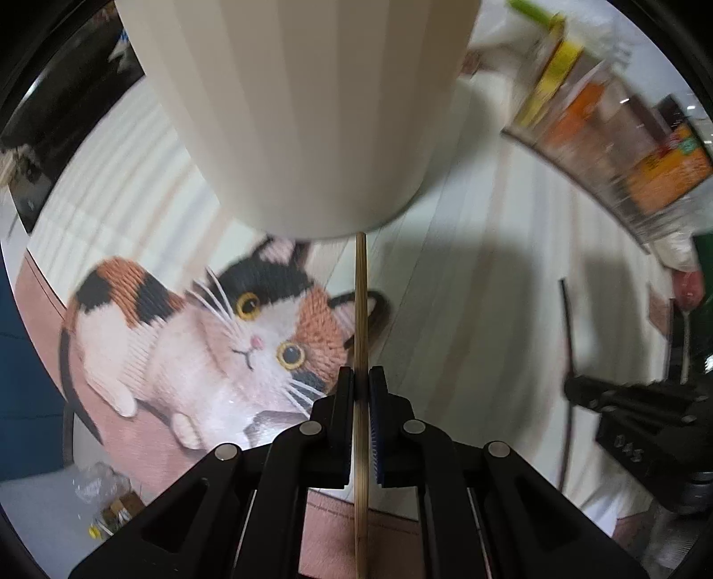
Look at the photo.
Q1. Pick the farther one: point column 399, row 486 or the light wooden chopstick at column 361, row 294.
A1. light wooden chopstick at column 361, row 294

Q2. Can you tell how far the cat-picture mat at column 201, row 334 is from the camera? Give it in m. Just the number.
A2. 0.152

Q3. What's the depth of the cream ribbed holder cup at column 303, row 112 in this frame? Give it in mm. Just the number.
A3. 70

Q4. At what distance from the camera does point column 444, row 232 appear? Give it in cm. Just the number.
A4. 17.1

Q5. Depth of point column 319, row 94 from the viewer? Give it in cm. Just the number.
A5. 6.4

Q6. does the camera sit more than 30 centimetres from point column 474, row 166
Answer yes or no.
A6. no

